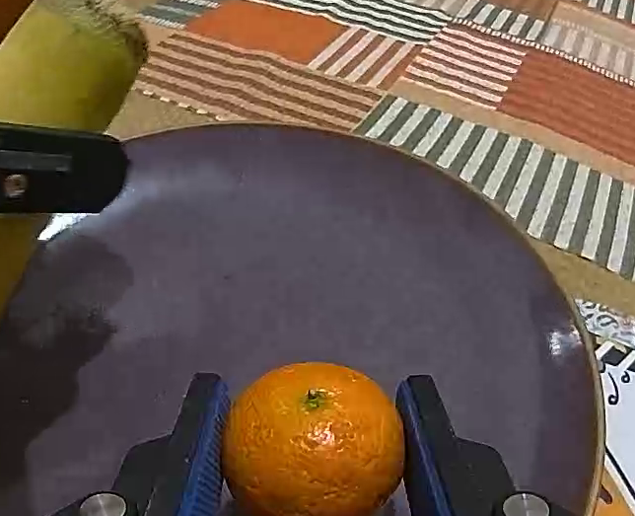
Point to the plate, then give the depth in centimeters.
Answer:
(276, 245), 19.1 centimeters

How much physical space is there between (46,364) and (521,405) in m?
0.128

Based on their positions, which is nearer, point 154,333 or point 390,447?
point 390,447

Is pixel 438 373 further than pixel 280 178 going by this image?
No

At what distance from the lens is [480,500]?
3.20 inches

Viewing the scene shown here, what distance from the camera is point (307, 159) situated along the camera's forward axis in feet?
0.679

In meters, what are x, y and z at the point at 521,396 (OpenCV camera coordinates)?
(0.052, 0.036, 0.148)

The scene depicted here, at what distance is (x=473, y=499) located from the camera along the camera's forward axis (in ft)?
0.267

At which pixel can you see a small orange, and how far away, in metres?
(316, 449), 0.097 metres

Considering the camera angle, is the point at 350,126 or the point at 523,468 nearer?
the point at 523,468

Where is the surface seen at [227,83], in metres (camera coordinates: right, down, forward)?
(-0.095, -0.183, 0.620)

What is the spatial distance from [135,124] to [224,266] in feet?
1.420

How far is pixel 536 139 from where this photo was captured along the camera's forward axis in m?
0.571

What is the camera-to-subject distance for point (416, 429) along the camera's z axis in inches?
3.96

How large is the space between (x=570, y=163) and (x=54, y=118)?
20.51 inches

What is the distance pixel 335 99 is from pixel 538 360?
0.490 m

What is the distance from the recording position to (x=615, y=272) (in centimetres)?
45.6

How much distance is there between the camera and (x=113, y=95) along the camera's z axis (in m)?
0.137

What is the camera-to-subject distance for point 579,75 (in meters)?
0.665
